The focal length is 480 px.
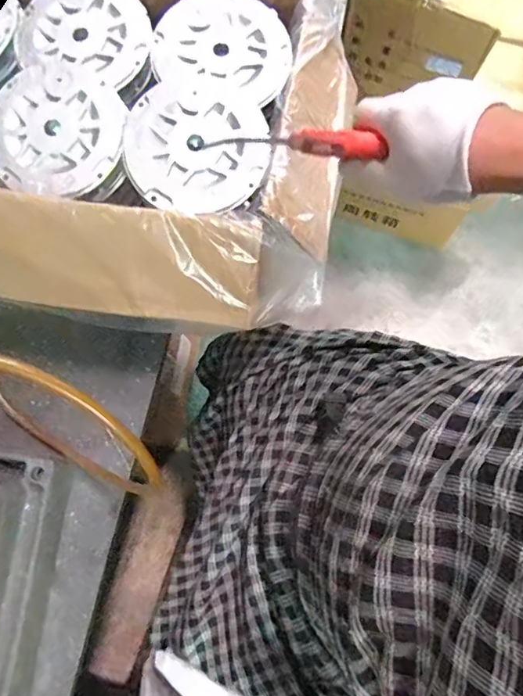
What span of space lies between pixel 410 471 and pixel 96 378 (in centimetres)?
45.0

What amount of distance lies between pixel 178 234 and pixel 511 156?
0.275m

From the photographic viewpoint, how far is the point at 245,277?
0.478 metres

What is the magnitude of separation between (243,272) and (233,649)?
41.7 centimetres

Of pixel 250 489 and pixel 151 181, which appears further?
pixel 250 489

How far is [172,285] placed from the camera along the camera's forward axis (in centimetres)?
48.9

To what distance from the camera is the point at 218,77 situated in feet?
1.586

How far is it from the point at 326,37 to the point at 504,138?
10.60 inches

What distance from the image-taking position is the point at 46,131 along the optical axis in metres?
0.477

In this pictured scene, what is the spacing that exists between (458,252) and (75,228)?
46.08 inches

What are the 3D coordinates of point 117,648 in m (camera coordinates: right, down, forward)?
(-0.246, 0.516, 0.801)

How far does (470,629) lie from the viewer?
218 millimetres

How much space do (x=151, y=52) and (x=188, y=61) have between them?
0.039 meters

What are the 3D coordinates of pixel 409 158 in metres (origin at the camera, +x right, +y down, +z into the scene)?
(0.108, -0.138, 0.356)

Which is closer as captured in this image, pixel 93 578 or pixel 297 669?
pixel 297 669

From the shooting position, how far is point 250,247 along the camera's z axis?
0.454 metres

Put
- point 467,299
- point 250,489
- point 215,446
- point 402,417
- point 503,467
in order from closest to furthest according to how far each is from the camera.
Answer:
point 503,467
point 402,417
point 250,489
point 215,446
point 467,299

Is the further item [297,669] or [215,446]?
[215,446]

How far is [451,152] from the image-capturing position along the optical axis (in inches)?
13.30

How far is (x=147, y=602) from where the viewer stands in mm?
857

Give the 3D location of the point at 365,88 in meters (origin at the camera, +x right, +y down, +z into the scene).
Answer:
(0.200, -0.499, 0.952)

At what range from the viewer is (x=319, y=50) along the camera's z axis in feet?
1.644

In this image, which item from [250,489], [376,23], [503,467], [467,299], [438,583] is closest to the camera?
[503,467]
